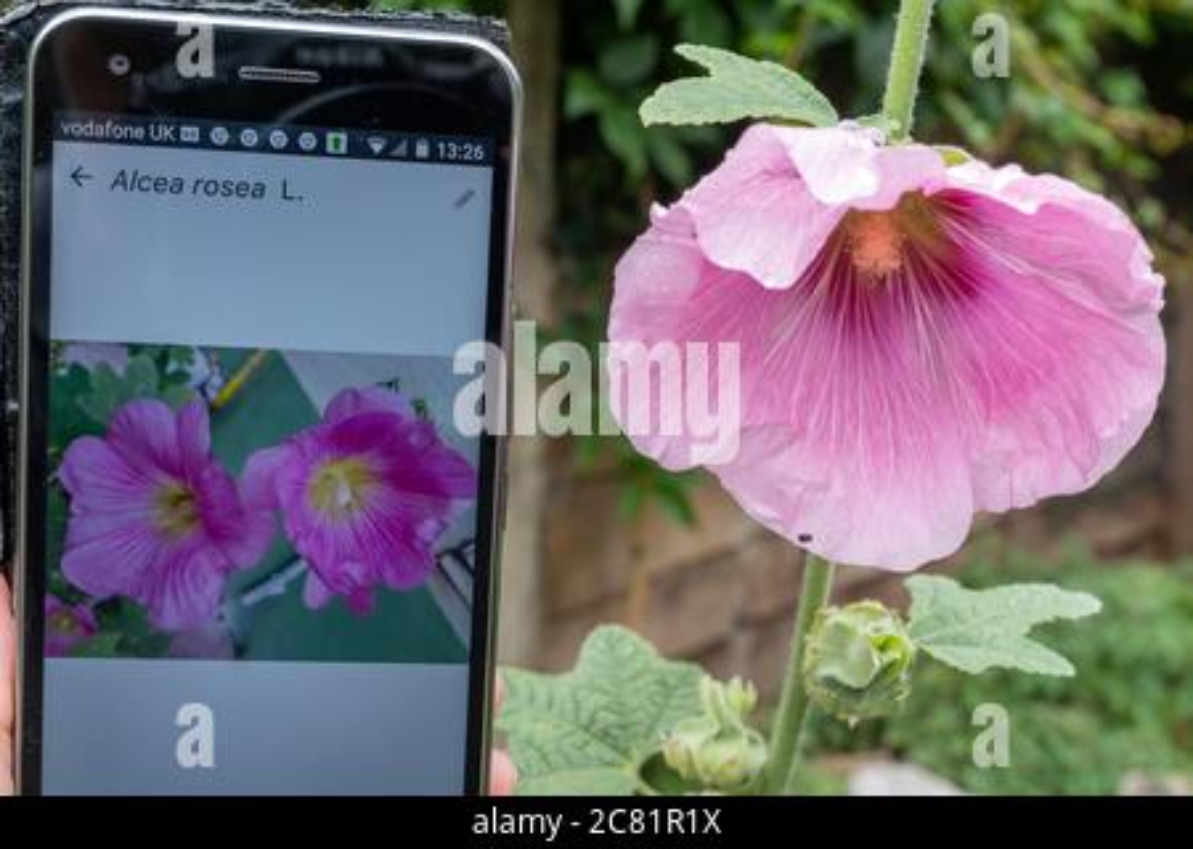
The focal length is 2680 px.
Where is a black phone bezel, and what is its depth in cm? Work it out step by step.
Pixel: (377, 102)
Edge pixels: (38, 791), (292, 22)
Size in the image = √((292 − 38)² + (791 − 22)²) = 810 px
Actual size ≈ 12.6 cm
Distance from the camera = focal length × actual size ÷ size in the image = 2680 × 12.6 ÷ 810 = 41.7 cm
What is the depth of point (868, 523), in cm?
39.0
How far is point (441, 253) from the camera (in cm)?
42.7
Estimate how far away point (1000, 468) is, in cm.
39.6
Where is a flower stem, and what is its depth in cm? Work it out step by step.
Pixel: (794, 680)
Edge pixels: (775, 794), (817, 558)
Size in the image = √((817 − 775)² + (794 − 558)²) = 240 px
Actual size ≈ 3.9 cm
Distance from the camera = focal length × actual size ÷ size in the image = 2680 × 3.9 ÷ 240 = 43.5 cm
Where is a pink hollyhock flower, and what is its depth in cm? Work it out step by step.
Pixel: (897, 338)
Edge pixels: (616, 285), (1162, 380)
Size in the image = √((1162 − 616)² + (380 − 285)²) = 554 px
Actual size ≈ 8.1 cm
Distance from the camera = focal length × actual size ÷ size in the image = 2680 × 8.1 ÷ 554 = 39.2 cm
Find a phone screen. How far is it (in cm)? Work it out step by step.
Pixel: (261, 455)
Edge pixels: (255, 789), (266, 115)
Size in the image = √((266 − 255)² + (789 − 115)²) = 674 px
Actual size ≈ 10.5 cm
Distance from the camera = focal length × actual size ÷ size in the image = 2680 × 10.5 ÷ 674 = 41.8 cm
